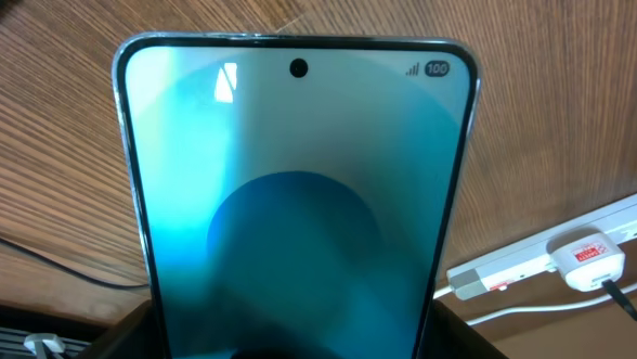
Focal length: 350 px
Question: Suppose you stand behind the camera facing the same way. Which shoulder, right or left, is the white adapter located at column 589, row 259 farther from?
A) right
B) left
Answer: B

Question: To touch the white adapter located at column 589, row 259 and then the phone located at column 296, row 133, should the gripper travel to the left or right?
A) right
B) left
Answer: B

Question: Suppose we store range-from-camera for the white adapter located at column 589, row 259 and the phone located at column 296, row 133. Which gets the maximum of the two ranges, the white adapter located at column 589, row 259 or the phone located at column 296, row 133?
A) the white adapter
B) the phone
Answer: A

